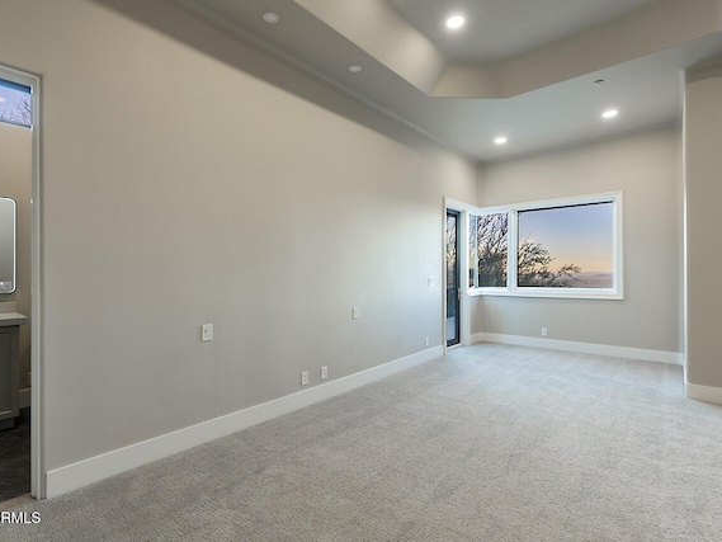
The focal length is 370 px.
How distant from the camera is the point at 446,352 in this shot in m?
5.60

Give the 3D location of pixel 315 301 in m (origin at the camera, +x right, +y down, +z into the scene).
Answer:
(-0.43, 0.29, 3.53)

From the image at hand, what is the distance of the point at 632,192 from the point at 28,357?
7436 millimetres

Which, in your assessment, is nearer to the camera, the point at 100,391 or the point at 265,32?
the point at 100,391

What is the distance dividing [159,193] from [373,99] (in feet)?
8.57

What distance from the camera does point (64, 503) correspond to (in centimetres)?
197

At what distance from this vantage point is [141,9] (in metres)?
2.39

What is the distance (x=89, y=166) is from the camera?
2174 mm

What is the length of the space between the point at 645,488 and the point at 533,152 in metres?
5.15

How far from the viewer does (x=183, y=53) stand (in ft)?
8.52

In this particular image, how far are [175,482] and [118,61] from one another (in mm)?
2570

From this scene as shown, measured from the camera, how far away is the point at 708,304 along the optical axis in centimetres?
359

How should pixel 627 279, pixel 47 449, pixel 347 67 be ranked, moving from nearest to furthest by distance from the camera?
1. pixel 47 449
2. pixel 347 67
3. pixel 627 279

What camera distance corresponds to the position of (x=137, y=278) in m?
2.37

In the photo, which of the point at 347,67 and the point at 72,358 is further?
the point at 347,67

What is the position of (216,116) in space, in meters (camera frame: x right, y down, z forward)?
(-1.09, -1.16, 2.79)

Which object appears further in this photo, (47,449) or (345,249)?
(345,249)

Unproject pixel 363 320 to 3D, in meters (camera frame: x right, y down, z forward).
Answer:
(0.03, 0.54, 4.08)

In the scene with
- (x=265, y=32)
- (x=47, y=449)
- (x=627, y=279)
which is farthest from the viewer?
(x=627, y=279)

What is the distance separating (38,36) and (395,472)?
3.18 metres

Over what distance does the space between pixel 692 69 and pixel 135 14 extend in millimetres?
4765

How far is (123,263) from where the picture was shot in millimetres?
2312

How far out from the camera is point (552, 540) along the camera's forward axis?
5.61ft
